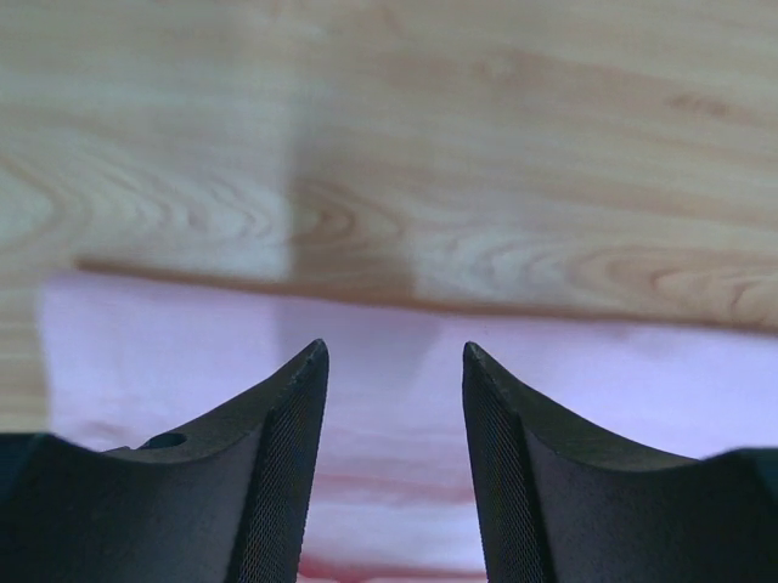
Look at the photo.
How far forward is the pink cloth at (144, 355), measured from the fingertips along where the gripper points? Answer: 0.016m
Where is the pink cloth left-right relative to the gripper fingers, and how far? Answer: Left: 0.094m
